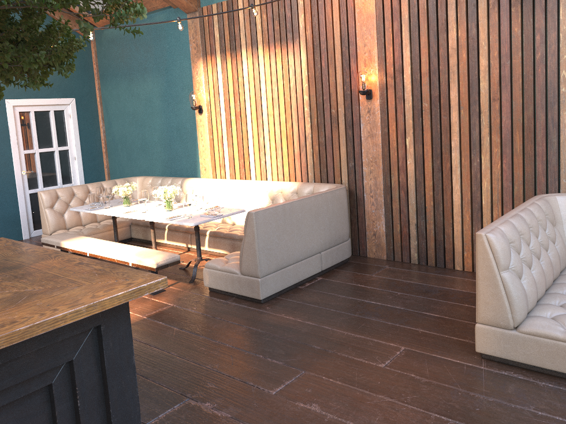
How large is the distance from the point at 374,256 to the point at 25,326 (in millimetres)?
4469

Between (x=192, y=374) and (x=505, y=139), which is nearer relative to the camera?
(x=192, y=374)

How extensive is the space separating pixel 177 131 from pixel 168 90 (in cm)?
63

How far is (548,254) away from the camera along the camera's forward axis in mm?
3964

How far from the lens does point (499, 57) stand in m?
4.61

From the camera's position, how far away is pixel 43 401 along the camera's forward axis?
86.2 inches

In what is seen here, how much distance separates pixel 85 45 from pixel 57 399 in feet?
6.11

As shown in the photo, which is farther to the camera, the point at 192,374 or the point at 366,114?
the point at 366,114

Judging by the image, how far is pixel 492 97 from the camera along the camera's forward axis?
470 centimetres

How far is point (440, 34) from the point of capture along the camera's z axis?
16.0 feet

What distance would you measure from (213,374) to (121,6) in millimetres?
2378

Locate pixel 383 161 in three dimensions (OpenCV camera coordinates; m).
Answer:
(1.09, -0.55, 5.55)

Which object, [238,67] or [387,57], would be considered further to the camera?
[238,67]

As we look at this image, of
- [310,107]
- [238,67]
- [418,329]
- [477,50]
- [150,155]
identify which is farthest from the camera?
[150,155]

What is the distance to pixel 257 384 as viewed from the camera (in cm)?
333

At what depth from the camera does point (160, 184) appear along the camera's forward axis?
7835 millimetres

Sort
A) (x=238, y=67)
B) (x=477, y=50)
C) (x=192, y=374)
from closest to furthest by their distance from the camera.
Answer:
(x=192, y=374) → (x=477, y=50) → (x=238, y=67)

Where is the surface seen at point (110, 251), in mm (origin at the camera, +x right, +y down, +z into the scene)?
(-1815, 409, 5391)

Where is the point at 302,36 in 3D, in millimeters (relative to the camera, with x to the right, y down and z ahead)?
(235, -2067, 5894)

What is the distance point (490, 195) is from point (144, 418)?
3.61 m

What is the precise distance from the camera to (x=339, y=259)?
5603mm

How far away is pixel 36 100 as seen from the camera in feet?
26.5

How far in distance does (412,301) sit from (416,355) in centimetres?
101
